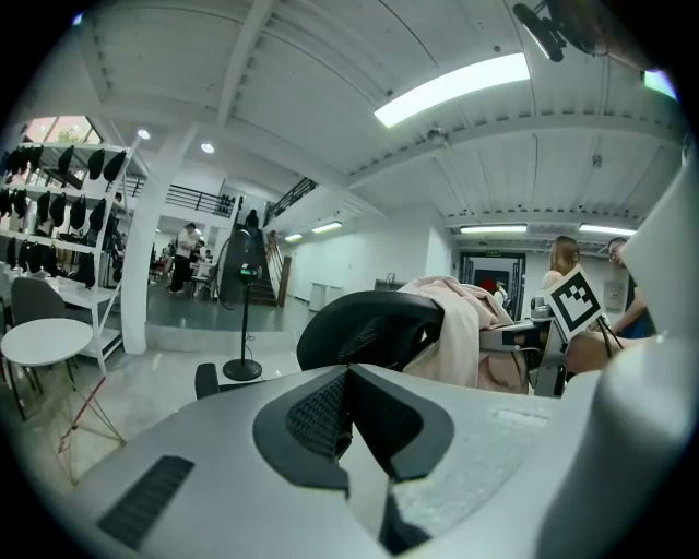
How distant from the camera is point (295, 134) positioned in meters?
1.687

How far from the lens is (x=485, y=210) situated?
2489mm

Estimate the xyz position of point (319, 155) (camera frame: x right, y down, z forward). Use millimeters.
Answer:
(-449, -1851, 2086)

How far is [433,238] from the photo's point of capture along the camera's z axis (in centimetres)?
283.0

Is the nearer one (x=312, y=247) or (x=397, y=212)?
(x=397, y=212)

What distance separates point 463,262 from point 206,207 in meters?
9.399

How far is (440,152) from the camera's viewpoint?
1429 millimetres

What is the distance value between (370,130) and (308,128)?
76.7cm

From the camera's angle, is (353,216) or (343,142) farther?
(353,216)

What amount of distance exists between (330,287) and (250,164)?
5.007 metres

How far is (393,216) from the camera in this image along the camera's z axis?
3.298 metres

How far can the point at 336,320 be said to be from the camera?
0.605 ft

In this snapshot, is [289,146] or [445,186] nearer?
[289,146]

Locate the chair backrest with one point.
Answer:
(365, 329)

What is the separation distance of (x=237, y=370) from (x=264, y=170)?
612.1cm

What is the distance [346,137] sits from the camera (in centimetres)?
168.8

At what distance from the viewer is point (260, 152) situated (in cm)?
169.9

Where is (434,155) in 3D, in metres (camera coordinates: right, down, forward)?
(0.975, -1.443, 1.516)

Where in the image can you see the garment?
(463,329)
